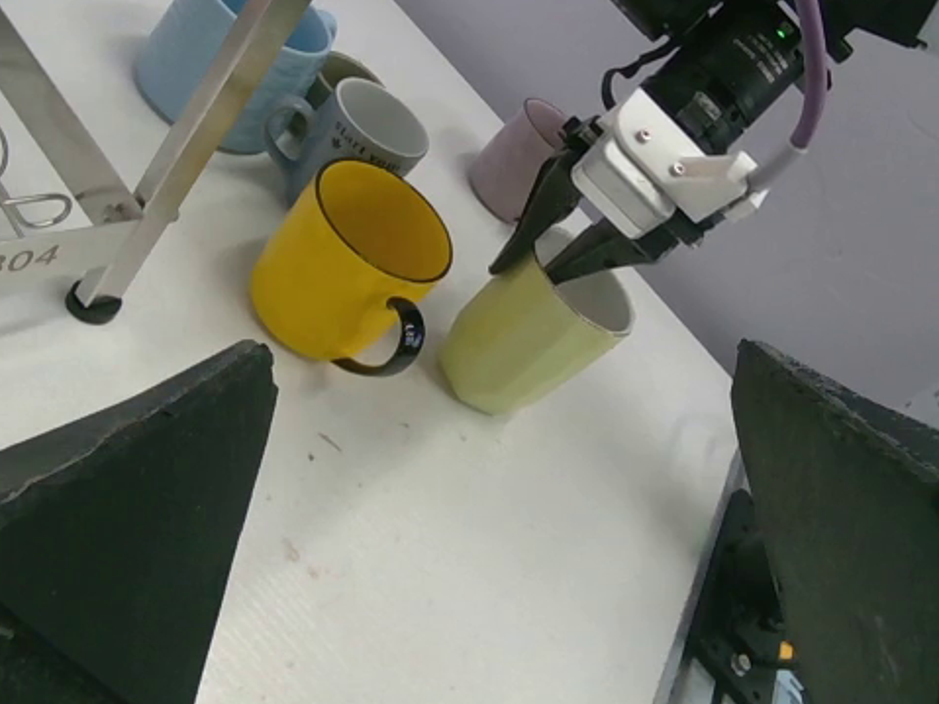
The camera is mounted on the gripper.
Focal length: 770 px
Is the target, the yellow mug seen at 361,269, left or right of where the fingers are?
left

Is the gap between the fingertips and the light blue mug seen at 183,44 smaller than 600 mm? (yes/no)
Yes

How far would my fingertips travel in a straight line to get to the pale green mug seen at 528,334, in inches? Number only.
11.8

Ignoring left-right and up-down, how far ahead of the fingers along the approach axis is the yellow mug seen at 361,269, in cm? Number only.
16.2

